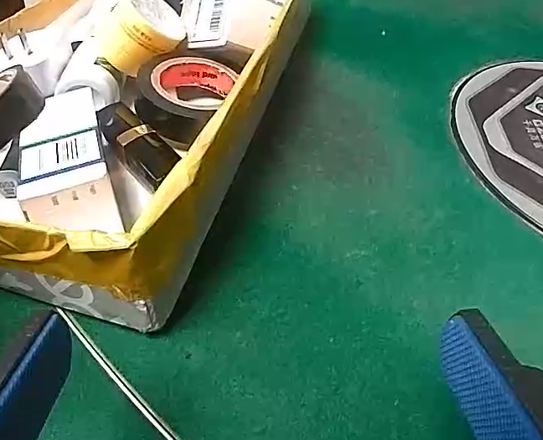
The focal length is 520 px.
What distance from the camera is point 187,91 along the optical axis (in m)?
0.24

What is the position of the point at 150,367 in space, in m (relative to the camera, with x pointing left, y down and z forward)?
(0.040, 0.050, 0.165)

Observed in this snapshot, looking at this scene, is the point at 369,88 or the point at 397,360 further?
the point at 369,88

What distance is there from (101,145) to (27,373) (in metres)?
0.12

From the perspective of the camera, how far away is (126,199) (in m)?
0.20

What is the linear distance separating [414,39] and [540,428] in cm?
31.3

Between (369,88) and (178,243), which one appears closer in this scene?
(178,243)

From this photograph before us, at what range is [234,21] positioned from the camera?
0.25m

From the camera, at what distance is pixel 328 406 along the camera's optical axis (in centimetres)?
15.6

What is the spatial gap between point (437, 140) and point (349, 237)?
0.09 metres

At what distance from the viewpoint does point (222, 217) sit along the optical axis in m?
0.22

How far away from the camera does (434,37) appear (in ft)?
1.12

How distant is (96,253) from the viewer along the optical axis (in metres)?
0.14

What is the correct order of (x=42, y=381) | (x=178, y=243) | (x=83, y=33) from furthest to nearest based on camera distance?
(x=83, y=33), (x=178, y=243), (x=42, y=381)

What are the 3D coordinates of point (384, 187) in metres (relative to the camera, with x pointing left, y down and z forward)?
(-0.051, -0.014, 0.228)

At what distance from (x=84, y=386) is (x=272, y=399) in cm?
6.2

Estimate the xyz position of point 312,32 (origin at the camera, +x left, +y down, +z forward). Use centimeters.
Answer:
(-2.9, -13.0, 34.2)

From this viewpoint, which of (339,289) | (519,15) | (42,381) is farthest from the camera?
(519,15)

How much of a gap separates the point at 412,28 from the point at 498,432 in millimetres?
326

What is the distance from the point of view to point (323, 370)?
165 millimetres

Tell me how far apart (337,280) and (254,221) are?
45mm

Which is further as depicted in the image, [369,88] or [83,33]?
[83,33]

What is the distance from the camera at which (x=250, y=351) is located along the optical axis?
0.17 metres
